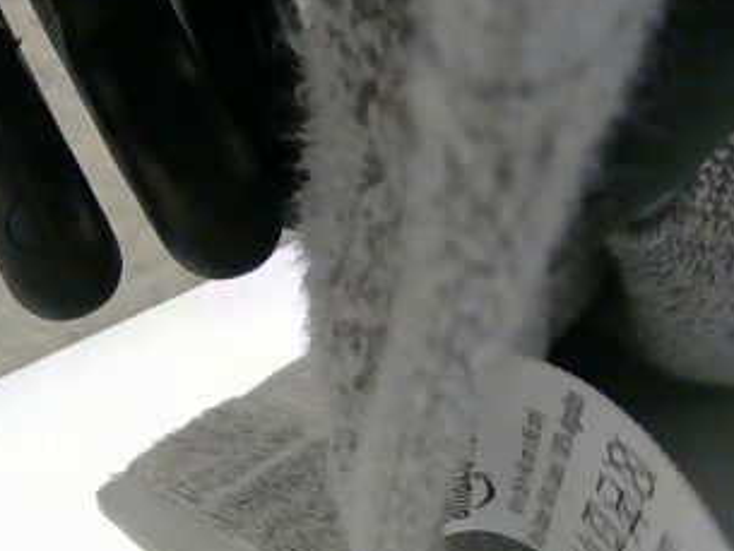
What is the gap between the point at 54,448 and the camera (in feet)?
1.497

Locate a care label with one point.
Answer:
(595, 544)

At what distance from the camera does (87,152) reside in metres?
0.625

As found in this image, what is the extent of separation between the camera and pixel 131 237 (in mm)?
638

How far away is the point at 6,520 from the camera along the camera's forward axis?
0.395 m

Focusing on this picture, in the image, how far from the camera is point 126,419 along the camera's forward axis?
45.6 centimetres

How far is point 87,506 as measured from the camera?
0.374m

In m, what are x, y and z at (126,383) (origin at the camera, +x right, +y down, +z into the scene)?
(-0.131, 0.059, 0.510)

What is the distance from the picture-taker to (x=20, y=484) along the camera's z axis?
42.8 cm

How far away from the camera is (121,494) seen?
332 millimetres
